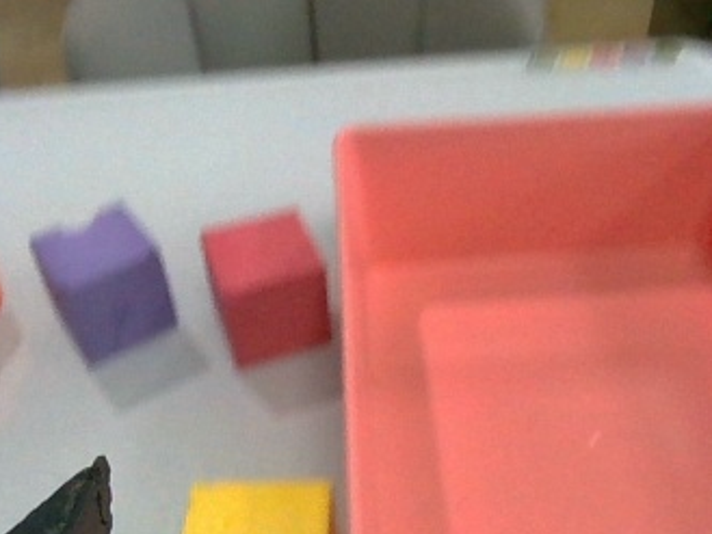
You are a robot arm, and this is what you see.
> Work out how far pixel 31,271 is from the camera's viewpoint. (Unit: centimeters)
About 60 cm
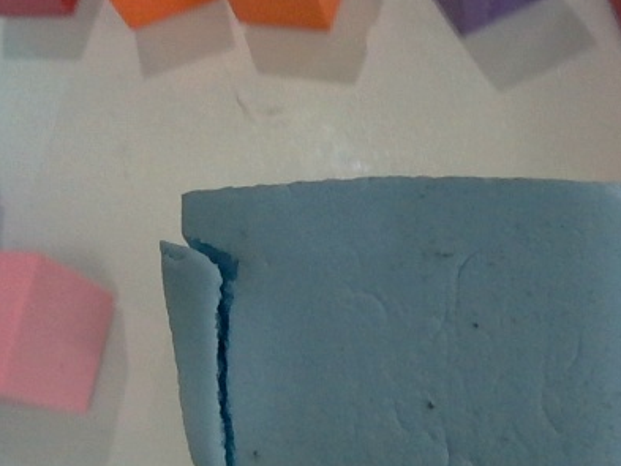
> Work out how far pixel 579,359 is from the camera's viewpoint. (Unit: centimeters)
About 6 cm
